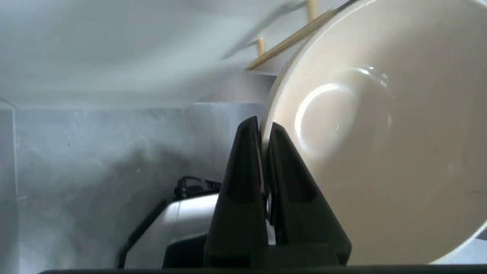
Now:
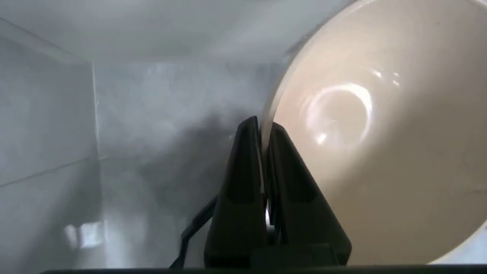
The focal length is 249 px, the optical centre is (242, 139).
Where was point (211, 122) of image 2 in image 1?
[136, 158]
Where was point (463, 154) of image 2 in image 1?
hidden
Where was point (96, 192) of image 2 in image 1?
[13, 234]
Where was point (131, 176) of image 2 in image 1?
[54, 213]
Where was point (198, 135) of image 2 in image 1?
[124, 169]
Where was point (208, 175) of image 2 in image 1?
[134, 203]
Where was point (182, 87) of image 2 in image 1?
[108, 127]
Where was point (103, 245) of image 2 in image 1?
out of view
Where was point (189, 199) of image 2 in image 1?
[116, 228]
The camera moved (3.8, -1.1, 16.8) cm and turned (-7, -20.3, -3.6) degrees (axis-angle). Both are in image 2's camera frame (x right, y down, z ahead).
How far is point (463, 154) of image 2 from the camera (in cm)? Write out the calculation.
Match in image 1: hidden, so can't triangulate
Estimated depth: about 14.0 cm
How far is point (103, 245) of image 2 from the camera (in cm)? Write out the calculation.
Match in image 1: out of view, so can't triangulate
Estimated depth: about 63.2 cm
